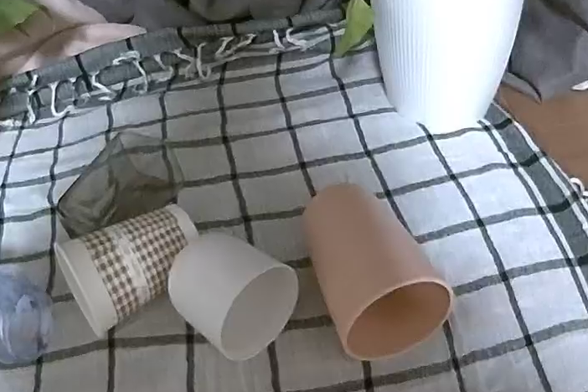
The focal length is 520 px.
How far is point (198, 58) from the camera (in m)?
0.529
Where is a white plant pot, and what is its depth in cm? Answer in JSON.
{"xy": [442, 38], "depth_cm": 37.5}
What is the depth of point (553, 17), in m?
0.436
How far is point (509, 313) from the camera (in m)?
0.337
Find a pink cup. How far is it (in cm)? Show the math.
Pixel: (382, 321)
Opposite edges: (344, 183), (409, 349)
Size in pixels = √((409 − 344)² + (349 − 183)²) = 178 px
Physical size ≈ 12.0 cm
Depth = focal length × physical size ÷ size in pixels = 520 × 12.0 ÷ 178 = 35.1 cm
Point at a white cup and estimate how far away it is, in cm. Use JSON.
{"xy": [238, 294], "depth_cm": 29.5}
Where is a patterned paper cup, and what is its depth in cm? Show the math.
Pixel: (116, 268)
Opposite edges: (115, 223), (152, 298)
Size in pixels = √((152 − 115)² + (298 − 223)²) = 84 px
Physical size ≈ 5.7 cm
Depth = focal length × physical size ÷ size in pixels = 520 × 5.7 ÷ 84 = 35.3 cm
